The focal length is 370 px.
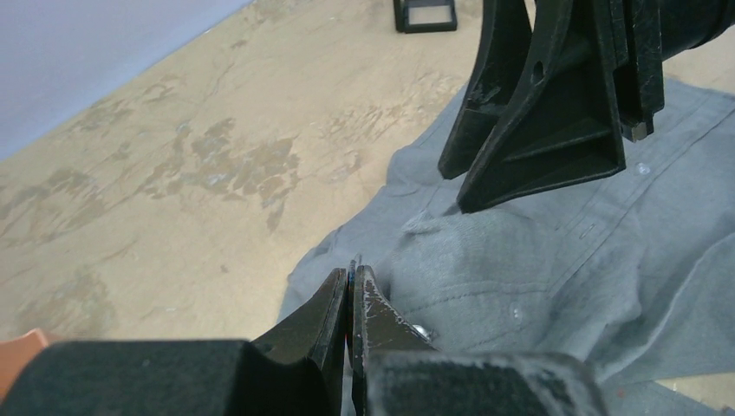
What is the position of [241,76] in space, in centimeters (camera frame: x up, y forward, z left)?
(17.4, 47.7, 16.9)

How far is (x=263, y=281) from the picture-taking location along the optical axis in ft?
1.06

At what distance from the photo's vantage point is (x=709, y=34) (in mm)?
158

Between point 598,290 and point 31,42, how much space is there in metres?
0.63

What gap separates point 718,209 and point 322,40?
18.42 inches

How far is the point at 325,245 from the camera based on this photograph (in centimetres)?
31.7

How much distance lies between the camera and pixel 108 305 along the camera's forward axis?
324mm

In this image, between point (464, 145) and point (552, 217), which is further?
point (552, 217)

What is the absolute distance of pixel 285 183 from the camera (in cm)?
37.8

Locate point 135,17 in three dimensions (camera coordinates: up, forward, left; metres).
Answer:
(0.260, 0.494, 0.318)

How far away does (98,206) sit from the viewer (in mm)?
385

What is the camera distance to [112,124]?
0.45m

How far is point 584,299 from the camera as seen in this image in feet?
0.87

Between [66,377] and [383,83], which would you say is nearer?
[66,377]

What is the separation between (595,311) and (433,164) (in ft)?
0.59

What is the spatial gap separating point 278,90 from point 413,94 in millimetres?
166

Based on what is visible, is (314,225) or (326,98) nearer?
(314,225)
